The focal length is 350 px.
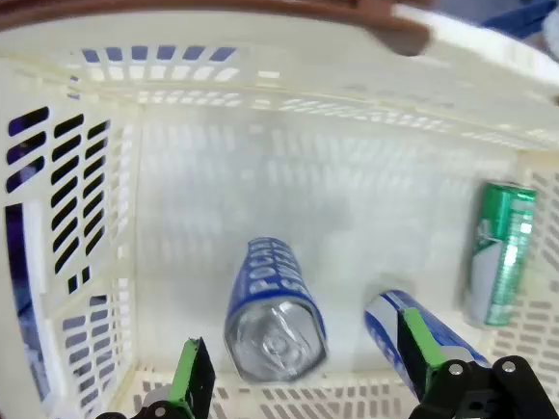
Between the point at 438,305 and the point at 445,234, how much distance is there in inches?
2.80

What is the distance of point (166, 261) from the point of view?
11.05 inches

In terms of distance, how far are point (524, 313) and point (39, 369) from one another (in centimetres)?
37.5

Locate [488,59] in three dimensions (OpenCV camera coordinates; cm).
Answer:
(6.4, -4.8, 8.8)

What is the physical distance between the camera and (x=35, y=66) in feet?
0.391

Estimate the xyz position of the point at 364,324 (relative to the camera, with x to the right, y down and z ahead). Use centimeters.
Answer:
(7.8, 10.4, 30.0)

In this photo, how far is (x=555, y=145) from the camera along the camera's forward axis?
202 mm

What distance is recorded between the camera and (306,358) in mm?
153

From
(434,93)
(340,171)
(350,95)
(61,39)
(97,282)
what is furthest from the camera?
(340,171)

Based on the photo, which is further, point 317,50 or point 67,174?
point 67,174

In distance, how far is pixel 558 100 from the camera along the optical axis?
101 mm

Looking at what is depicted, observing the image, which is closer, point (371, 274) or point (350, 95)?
point (350, 95)

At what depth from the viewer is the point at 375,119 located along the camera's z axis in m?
0.260

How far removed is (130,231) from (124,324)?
0.081 metres

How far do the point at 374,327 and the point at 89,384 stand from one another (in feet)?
0.760

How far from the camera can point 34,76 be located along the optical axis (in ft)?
0.404

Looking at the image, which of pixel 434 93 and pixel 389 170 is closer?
pixel 434 93

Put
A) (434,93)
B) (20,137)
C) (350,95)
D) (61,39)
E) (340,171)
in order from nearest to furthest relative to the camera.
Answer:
1. (61,39)
2. (20,137)
3. (434,93)
4. (350,95)
5. (340,171)

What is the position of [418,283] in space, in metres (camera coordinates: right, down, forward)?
(0.128, 0.067, 0.297)

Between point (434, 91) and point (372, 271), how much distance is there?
184 millimetres

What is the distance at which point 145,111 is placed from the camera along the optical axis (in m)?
0.258

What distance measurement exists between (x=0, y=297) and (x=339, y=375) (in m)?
0.290

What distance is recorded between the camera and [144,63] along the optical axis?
0.138 m
